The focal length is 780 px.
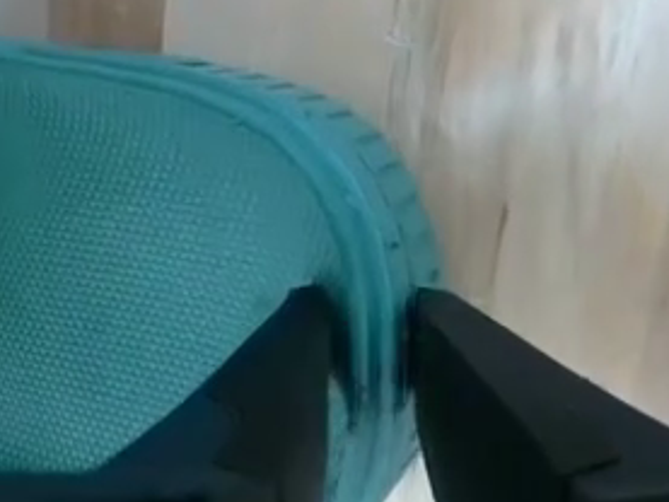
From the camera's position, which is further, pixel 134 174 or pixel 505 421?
pixel 134 174

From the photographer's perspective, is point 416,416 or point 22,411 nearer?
point 416,416

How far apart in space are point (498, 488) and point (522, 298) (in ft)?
0.160

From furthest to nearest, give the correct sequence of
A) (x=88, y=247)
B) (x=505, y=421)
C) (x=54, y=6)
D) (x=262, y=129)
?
(x=54, y=6)
(x=88, y=247)
(x=262, y=129)
(x=505, y=421)

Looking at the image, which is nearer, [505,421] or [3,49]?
[505,421]

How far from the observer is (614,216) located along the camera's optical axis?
110 mm

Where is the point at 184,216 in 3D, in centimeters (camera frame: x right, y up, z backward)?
(-2.2, 0.5, -11.2)

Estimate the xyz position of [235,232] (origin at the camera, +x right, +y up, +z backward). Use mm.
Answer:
(-14, 3, -108)

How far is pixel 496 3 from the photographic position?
0.363ft

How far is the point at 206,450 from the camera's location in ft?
0.208

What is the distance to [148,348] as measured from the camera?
12.1 cm

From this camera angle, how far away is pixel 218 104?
0.104 meters

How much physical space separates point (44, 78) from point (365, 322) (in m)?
0.063

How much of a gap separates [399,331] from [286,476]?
0.040m

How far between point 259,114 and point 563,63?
0.043 m

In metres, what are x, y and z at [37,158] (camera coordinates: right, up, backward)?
(-0.047, 0.015, -0.122)

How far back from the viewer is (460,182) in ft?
0.389

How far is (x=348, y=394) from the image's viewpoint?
4.04 inches

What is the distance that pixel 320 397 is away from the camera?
78 mm

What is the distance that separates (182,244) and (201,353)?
0.054 feet

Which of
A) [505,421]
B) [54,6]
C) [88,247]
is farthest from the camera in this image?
[54,6]

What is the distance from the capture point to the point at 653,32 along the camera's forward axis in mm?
103
